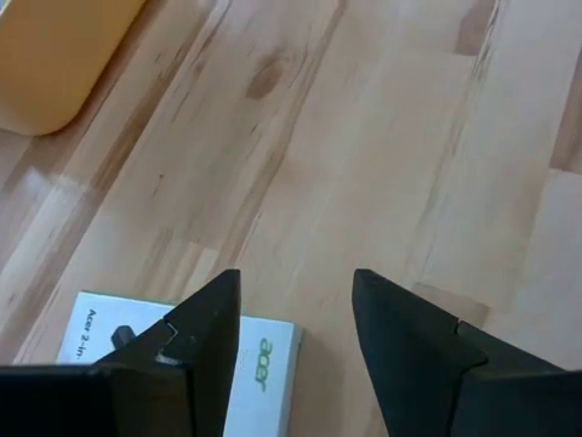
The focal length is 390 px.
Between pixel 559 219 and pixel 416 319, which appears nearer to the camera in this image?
pixel 416 319

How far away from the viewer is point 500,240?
0.591 ft

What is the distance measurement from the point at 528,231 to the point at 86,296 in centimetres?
21.4

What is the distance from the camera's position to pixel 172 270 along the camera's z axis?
20.9cm

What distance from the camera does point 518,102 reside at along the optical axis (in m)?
0.204

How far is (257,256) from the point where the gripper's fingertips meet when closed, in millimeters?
95

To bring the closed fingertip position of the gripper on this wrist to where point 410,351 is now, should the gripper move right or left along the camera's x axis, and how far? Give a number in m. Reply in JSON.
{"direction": "right", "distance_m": 0.019}

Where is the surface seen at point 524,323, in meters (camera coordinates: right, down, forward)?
(0.096, 0.043, 0.166)

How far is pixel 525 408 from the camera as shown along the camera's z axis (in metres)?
0.049

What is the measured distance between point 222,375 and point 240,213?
14.1cm

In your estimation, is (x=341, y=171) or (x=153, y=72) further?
(x=153, y=72)

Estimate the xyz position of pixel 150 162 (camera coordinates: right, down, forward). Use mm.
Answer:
(-88, -35, 241)

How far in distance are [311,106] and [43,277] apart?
190 millimetres

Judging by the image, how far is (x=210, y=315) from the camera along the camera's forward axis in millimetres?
75

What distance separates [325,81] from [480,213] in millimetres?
114

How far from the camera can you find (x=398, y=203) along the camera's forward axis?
19.7cm

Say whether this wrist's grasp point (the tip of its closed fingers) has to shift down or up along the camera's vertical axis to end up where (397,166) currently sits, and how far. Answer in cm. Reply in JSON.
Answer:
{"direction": "up", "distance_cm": 4.6}

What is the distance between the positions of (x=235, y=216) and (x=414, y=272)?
0.095 meters

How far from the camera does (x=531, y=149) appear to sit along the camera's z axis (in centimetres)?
19.3

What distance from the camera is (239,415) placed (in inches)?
6.31

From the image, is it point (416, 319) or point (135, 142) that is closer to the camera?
point (416, 319)

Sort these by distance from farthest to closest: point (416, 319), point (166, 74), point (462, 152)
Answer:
1. point (166, 74)
2. point (462, 152)
3. point (416, 319)

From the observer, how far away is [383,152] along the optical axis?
0.210 meters

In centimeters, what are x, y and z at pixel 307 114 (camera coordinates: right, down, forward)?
(0.9, -6.0, 22.9)

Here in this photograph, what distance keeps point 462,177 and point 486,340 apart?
0.459 feet

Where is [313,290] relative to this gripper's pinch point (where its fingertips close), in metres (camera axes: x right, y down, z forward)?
(0.007, 0.015, 0.080)

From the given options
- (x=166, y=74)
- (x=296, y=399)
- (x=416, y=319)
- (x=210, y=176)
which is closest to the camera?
(x=416, y=319)
